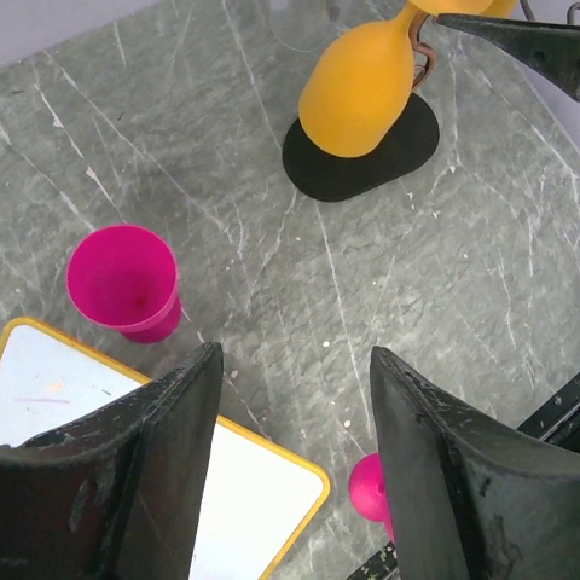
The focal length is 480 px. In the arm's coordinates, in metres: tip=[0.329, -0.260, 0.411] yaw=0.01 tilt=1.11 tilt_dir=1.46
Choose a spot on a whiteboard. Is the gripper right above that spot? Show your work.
Whiteboard: pixel (47, 380)
Spot straight below the gripper: (227, 388)
Gap right in the image ≈ -0.155 m
Gap up in the image ≈ 0.002 m
Image right, in the arm's axes = (cos(yaw), sin(yaw)) = (cos(0.01), sin(0.01)) = (1.000, 0.010)
Image up, in the arm's axes = (-sin(yaw), cos(yaw)) = (-0.010, 1.000)
Move = gap right × image right + gap up × image up = -0.155 × (1.000, 0.010) + 0.002 × (-0.010, 1.000) = (-0.155, 0.000) m
Goal = tip + move = (0.329, -0.260) + (-0.155, 0.000) = (0.174, -0.260) m
Length of the move = √((-0.155)² + 0.000²) = 0.155 m
Lined up (within 0.02 m)? 0.155 ≥ 0.02, so no
